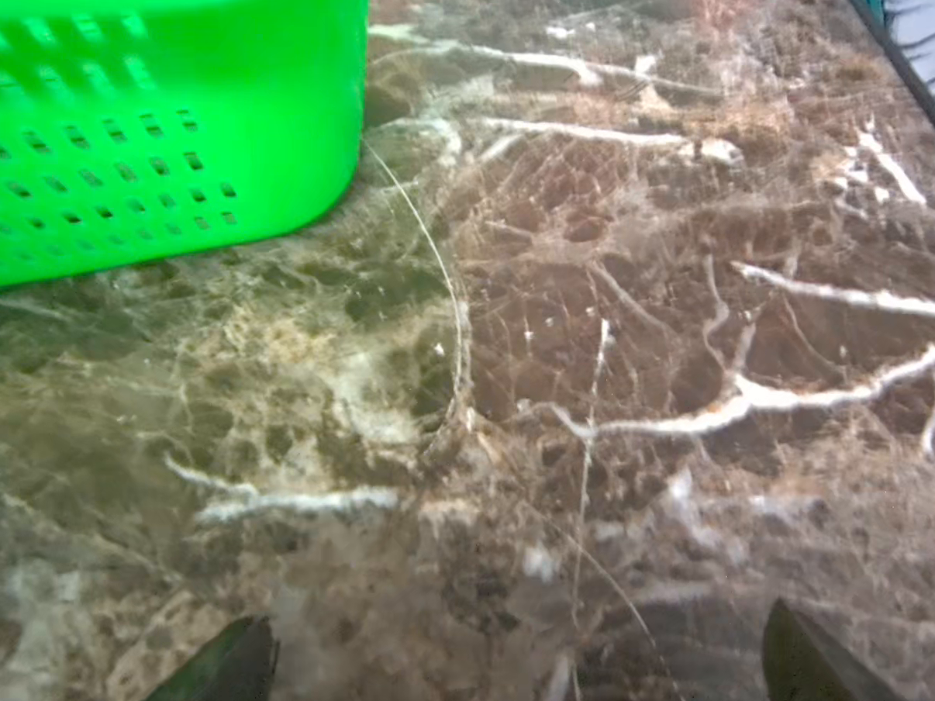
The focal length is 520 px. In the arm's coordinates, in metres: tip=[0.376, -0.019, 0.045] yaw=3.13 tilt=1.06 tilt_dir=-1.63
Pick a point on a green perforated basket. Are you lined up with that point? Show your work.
Green perforated basket: pixel (70, 52)
Going straight down, the gripper lands at: (501, 658)
Error right in the image ~ -0.090 m
Error up in the image ~ 0.086 m
Image right, in the arm's axes = (cos(yaw), sin(yaw)) = (cos(3.13), sin(3.13)) = (-1.000, 0.012)
Image up, in the arm's axes = (-sin(yaw), cos(yaw)) = (-0.012, -1.000)
Move = error right * image right + error up * image up = -0.090 * (-1.000, 0.012) + 0.086 * (-0.012, -1.000) = (0.089, -0.087) m
Target = tip + move = (0.376, -0.019) + (0.089, -0.087) = (0.465, -0.106) m
Distance to move = sqrt(0.089**2 + (-0.087)**2) = 0.124 m
Lined up (within 0.02 m)? 0.124 >= 0.02, so no
